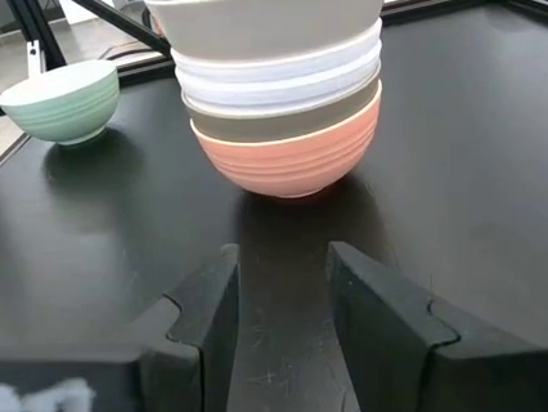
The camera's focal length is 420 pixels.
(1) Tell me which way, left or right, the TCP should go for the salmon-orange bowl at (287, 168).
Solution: right
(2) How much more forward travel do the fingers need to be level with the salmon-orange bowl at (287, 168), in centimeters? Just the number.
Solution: 17.2
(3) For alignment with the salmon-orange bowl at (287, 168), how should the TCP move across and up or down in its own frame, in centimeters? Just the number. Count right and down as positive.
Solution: (2.0, 2.9)
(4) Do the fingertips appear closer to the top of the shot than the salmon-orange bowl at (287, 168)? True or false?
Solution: False.
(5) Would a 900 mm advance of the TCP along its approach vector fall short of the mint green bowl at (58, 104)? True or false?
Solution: False.
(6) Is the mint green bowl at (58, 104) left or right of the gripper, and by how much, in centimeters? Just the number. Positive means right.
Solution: -22.0
